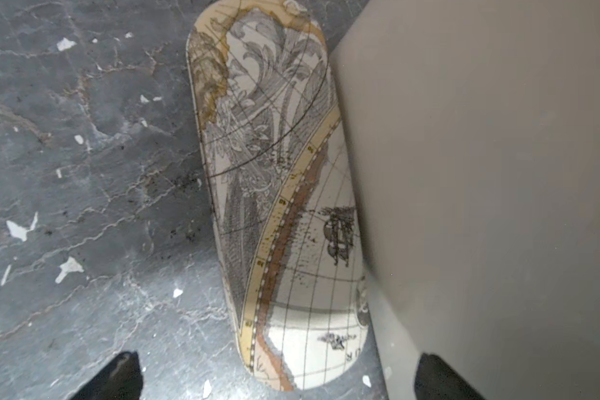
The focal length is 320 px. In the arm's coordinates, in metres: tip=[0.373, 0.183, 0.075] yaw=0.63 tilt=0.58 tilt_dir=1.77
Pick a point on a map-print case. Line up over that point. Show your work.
Map-print case: pixel (279, 194)
Where the gripper would land: (261, 323)
Gap right in the picture ≈ 0.005 m
Gap up in the picture ≈ 0.048 m
Picture right, in the arm's axes = (cos(yaw), sin(yaw)) = (cos(0.63), sin(0.63)) = (0.808, 0.589)
Picture up, in the arm's axes = (-sin(yaw), cos(yaw)) = (-0.589, 0.808)
Move = gap right · picture right + gap up · picture up = 0.005 · (0.808, 0.589) + 0.048 · (-0.589, 0.808) = (-0.024, 0.042) m
Target = tip + move = (0.373, 0.183) + (-0.024, 0.042) = (0.349, 0.225) m
Distance to move = √((-0.024)² + 0.042²) = 0.048 m
Already lined up (within 0.02 m)? 0.048 ≥ 0.02, so no
